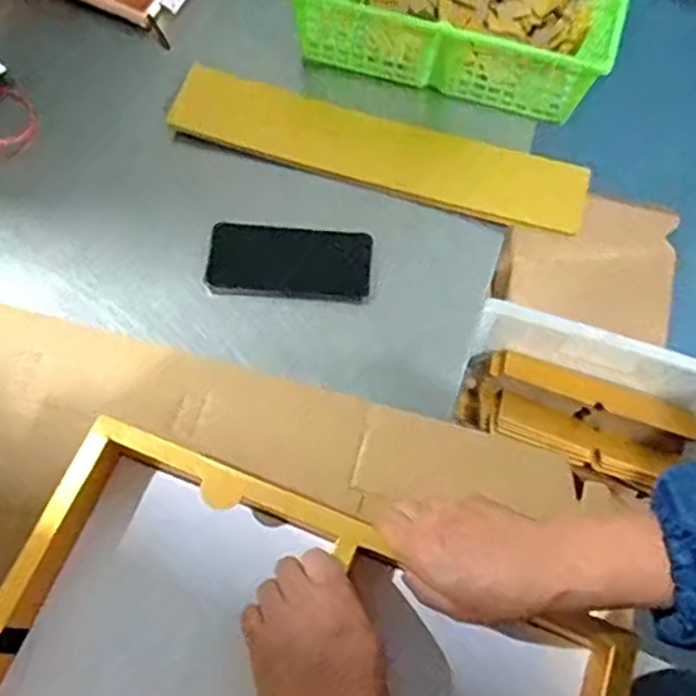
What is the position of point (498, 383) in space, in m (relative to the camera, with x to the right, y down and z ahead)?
(0.273, 0.066, 1.291)

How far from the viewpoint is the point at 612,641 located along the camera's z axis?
444 millimetres

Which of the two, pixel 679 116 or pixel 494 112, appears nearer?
pixel 494 112

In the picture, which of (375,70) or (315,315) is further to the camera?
(375,70)

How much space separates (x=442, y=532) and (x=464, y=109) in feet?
1.714

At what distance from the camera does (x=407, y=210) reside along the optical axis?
71.8 centimetres

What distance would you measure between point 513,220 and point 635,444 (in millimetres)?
704

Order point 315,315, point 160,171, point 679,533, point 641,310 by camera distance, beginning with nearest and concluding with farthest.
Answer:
point 679,533, point 315,315, point 160,171, point 641,310

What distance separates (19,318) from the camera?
1.956 ft

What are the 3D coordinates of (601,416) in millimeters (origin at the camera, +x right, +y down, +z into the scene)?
(455, 124, 1277)

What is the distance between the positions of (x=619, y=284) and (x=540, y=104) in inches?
32.95

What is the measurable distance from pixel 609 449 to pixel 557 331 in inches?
9.06

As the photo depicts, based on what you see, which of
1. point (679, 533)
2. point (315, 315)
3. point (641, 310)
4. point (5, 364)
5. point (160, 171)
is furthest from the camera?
point (641, 310)

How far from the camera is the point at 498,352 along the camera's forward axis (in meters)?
1.309

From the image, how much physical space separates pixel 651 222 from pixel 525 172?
2.763ft

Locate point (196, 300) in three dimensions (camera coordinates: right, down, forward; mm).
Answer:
(-145, -45, 679)

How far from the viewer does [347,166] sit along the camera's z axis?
74.2 centimetres

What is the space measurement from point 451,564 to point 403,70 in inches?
21.48

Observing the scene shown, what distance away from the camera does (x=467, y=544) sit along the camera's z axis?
0.418 meters

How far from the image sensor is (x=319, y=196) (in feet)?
2.400

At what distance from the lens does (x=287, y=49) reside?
2.669 ft

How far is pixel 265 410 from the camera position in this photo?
0.581m
